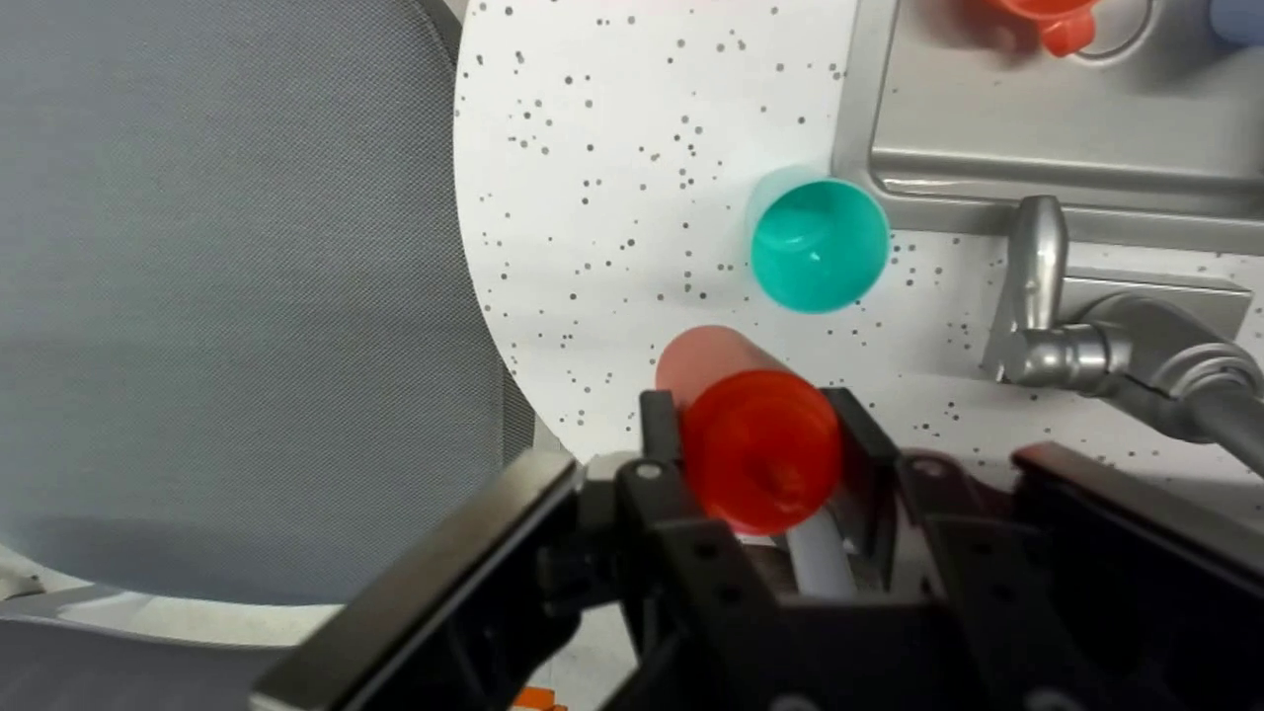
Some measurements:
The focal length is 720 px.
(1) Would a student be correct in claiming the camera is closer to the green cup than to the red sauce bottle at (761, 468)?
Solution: No.
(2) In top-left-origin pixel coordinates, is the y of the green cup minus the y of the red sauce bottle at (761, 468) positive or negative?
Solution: Negative.
